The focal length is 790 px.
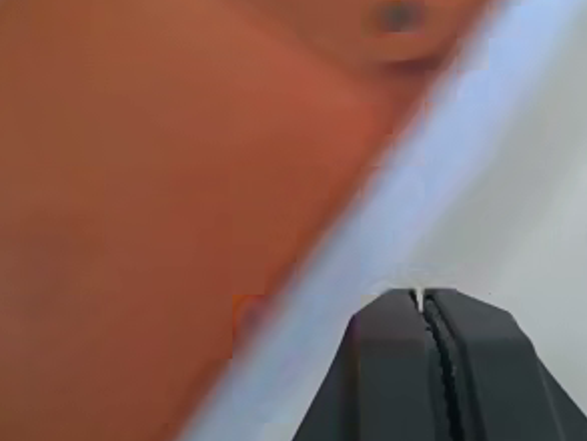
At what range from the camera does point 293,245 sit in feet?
0.42

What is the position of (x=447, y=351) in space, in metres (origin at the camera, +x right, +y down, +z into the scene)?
(0.015, 0.013, 0.075)

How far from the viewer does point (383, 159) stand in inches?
5.27

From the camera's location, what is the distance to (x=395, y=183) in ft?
0.44

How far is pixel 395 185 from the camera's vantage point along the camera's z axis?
133 millimetres

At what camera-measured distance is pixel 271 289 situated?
0.418 feet

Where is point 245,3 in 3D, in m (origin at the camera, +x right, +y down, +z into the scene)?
(-0.008, -0.038, 0.141)

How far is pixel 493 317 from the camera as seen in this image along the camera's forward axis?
8.0cm

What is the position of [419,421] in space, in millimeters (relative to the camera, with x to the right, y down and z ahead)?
(11, 17, 67)

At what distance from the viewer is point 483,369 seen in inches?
2.81

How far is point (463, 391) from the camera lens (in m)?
0.07

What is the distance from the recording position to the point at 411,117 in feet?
0.45
